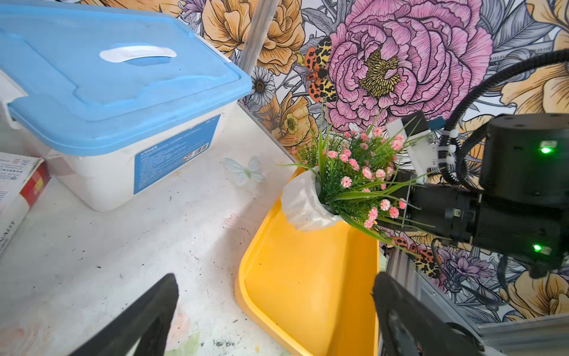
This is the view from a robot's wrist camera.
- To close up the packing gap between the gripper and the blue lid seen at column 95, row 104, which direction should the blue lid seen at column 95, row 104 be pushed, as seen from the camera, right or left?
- right
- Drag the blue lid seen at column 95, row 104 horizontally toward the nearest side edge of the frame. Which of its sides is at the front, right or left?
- left
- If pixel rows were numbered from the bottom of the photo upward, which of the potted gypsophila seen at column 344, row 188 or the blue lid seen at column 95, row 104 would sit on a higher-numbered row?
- the blue lid
